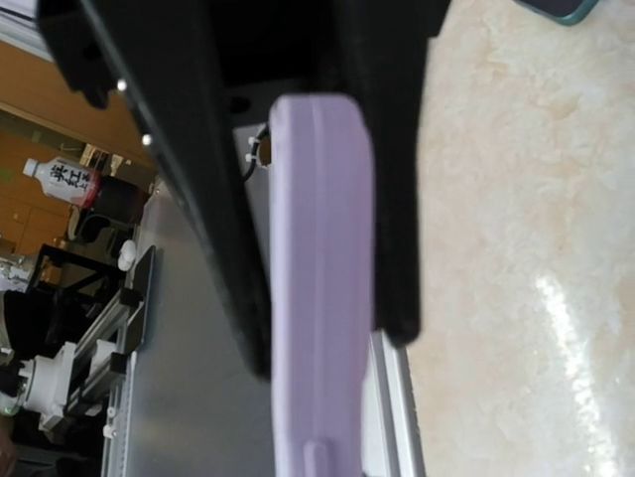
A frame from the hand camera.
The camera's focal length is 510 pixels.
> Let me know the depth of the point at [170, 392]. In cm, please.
It's 55.0 cm away.
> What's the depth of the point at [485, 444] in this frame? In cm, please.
22.8 cm or so.
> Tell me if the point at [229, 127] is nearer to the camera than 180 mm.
yes
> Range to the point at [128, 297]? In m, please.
Around 0.743 m.
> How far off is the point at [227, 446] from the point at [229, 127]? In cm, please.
Straight line: 38.7 cm.
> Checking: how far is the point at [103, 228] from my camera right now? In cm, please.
Maybe 331.1 cm.
